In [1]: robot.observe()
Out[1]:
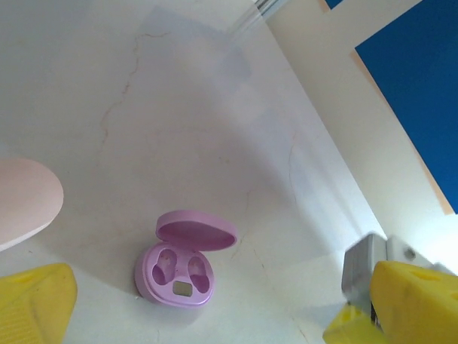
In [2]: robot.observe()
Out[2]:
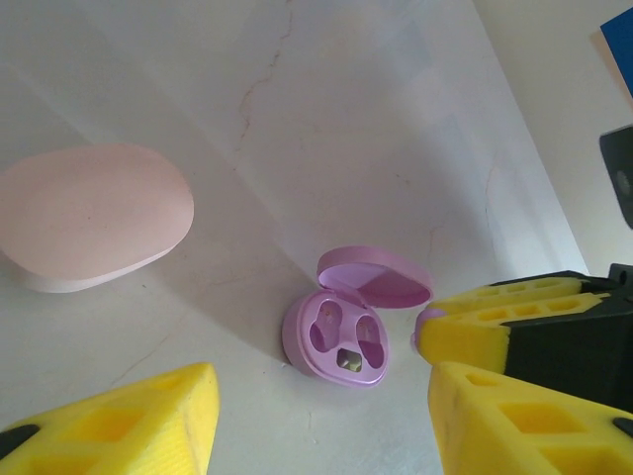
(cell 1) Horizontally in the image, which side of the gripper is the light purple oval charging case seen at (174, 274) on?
left

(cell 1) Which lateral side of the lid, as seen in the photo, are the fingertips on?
right

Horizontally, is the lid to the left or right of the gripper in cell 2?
right

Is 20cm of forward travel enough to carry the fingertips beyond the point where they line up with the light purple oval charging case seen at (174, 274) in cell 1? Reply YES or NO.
YES

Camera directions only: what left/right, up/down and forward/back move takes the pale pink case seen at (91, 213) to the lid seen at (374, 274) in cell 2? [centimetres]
right: 9.0cm / down: 2.3cm / forward: 5.3cm

